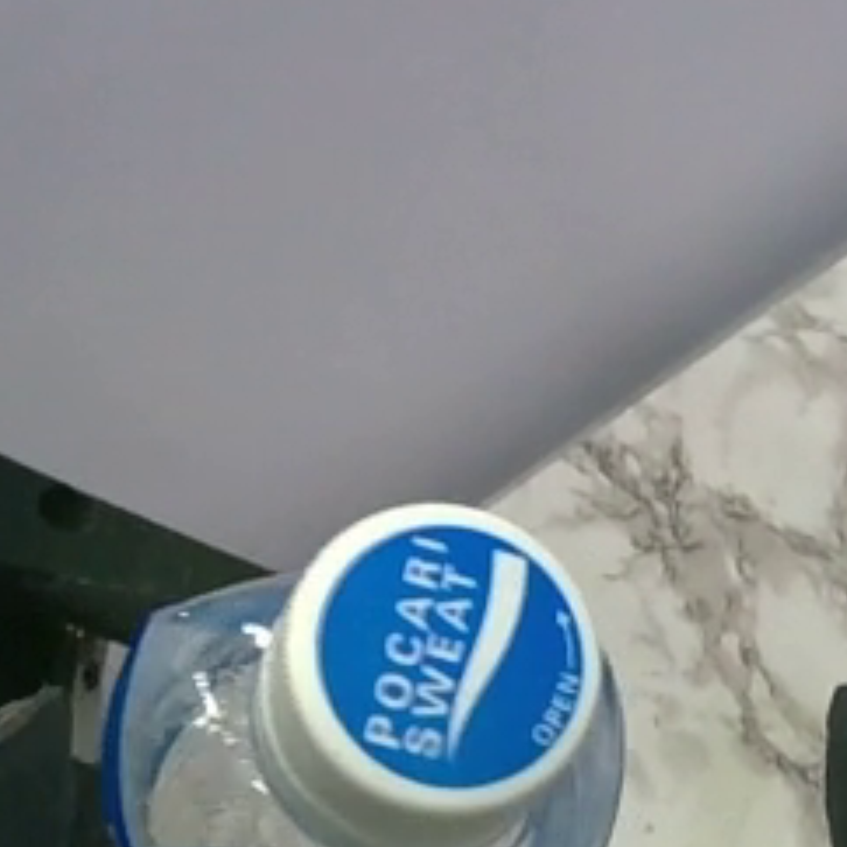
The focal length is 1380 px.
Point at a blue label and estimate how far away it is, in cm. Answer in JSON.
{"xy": [453, 635], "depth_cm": 13.5}
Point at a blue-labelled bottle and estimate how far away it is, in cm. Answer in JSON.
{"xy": [365, 750], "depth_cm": 13.1}
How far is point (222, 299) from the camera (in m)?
0.649
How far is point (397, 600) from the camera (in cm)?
13.5
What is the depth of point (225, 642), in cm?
17.0
